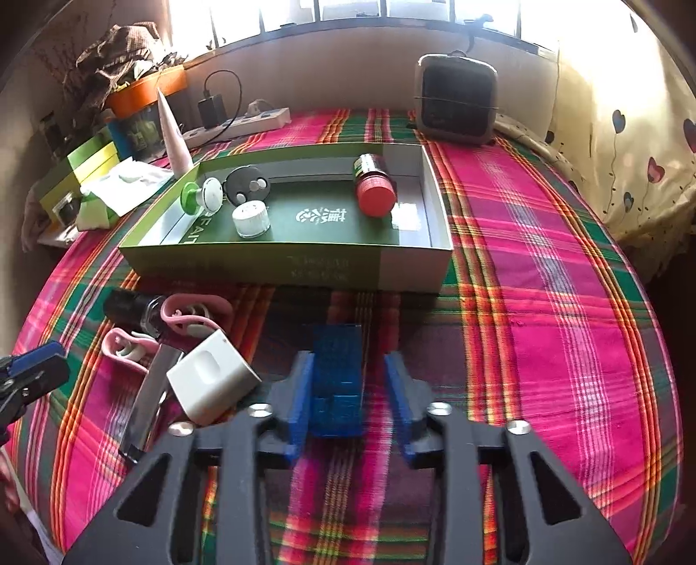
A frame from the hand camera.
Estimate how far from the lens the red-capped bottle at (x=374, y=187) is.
Looks like 17.9cm.

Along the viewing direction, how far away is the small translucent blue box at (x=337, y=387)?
It's about 10.9cm away.

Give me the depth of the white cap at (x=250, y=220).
The white cap at (x=250, y=220) sits about 18.4cm away.

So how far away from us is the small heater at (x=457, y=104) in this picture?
That's 27.3cm.

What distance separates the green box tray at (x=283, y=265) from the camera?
It's 15.0cm away.

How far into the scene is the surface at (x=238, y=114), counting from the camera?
52.9cm from the camera.

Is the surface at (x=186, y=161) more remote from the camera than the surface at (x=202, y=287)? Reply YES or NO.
YES

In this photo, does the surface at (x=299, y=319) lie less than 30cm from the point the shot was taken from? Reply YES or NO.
YES

